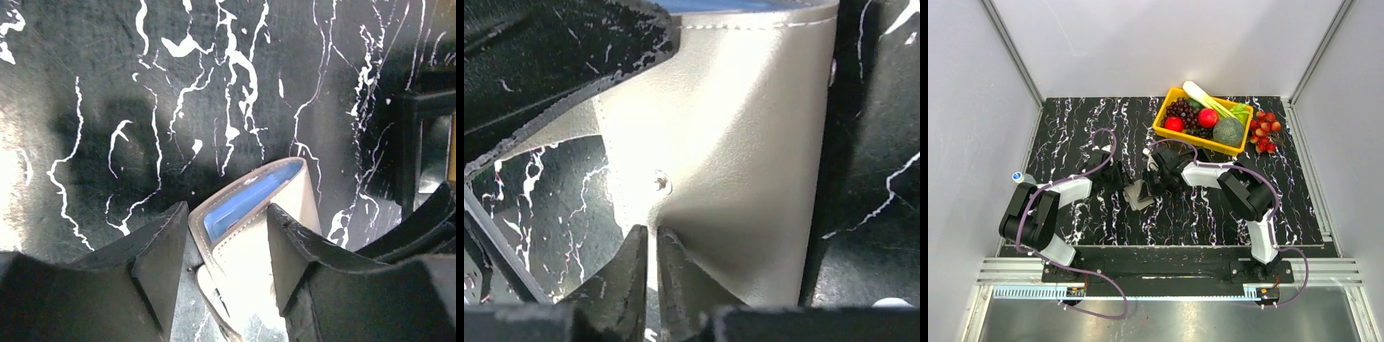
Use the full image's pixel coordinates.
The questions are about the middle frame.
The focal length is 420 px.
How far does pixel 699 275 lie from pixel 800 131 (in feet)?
0.14

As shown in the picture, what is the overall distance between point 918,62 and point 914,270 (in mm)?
53

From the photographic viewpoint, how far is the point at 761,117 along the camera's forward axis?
0.337 ft

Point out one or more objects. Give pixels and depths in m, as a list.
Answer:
- card holder (741, 135): 0.106 m

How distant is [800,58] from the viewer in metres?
0.10

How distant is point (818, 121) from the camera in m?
0.11

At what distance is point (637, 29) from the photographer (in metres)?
0.10

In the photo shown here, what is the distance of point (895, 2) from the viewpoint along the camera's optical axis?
95 mm

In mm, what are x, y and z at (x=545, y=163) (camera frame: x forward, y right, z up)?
(216, -77, 4)

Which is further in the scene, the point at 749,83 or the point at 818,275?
the point at 818,275

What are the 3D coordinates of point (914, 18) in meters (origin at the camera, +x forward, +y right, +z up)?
(0.093, 0.047, 0.032)

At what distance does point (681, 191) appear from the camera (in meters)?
0.12

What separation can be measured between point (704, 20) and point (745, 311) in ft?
0.26

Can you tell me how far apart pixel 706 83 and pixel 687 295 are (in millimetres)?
51

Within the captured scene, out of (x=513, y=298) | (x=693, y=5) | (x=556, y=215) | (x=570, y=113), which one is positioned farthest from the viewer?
(x=513, y=298)

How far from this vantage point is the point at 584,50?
93 mm

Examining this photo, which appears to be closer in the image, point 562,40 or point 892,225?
point 562,40

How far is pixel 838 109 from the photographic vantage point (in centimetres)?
11.0
